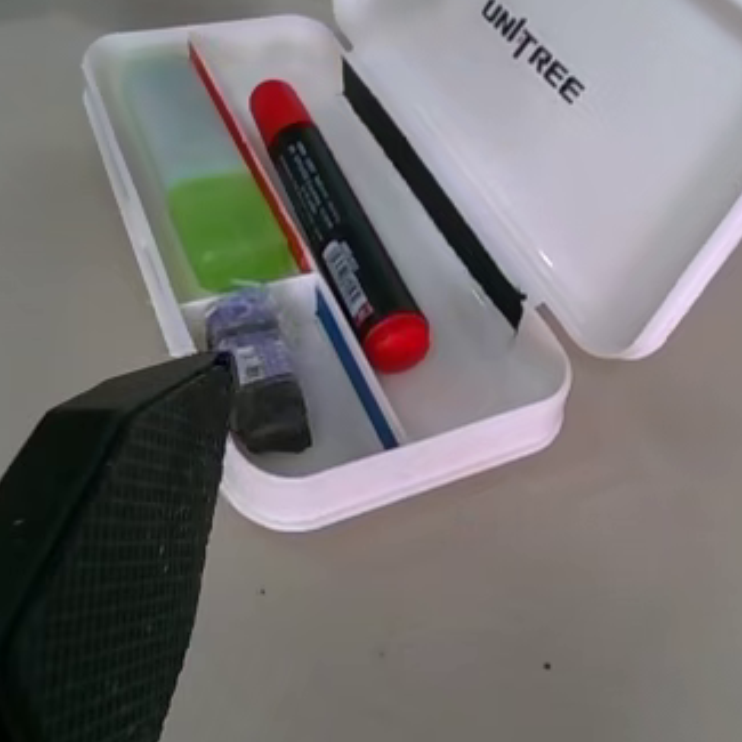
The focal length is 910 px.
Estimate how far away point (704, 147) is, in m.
0.193
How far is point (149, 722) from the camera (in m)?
0.075
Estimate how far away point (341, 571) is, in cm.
18.6
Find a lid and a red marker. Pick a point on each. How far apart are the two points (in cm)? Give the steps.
Lid: at (603, 101), depth ~ 21.8 cm
Red marker: at (359, 272), depth ~ 22.7 cm
Offset in the image plane ~ 7.3 cm
Depth offset = 22.7 - 21.8 = 0.9 cm
Straight-line distance = sqrt(offset in the image plane**2 + depth offset**2) = sqrt(7.3**2 + 0.9**2) = 7.4 cm
